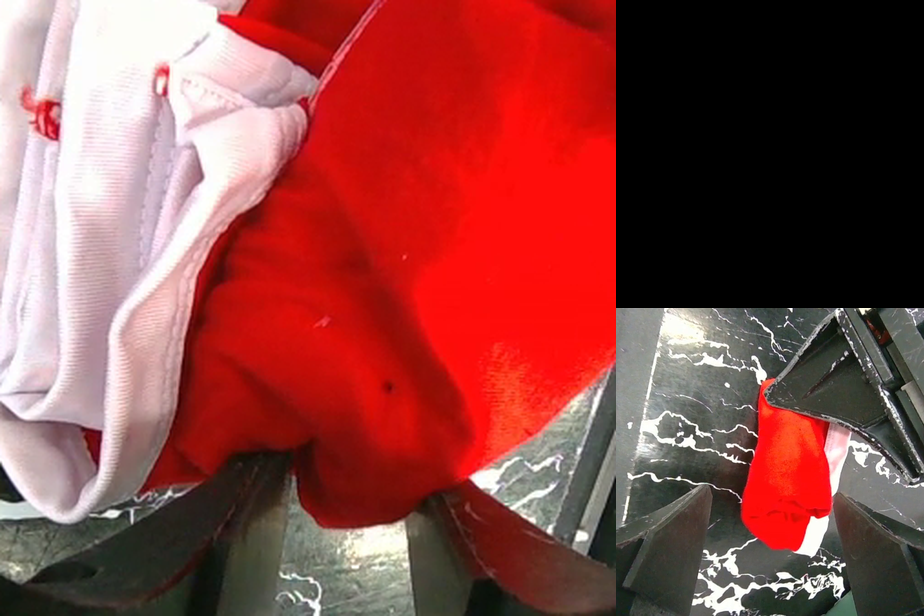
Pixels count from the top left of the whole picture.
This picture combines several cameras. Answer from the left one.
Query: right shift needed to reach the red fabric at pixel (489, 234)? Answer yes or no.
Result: yes
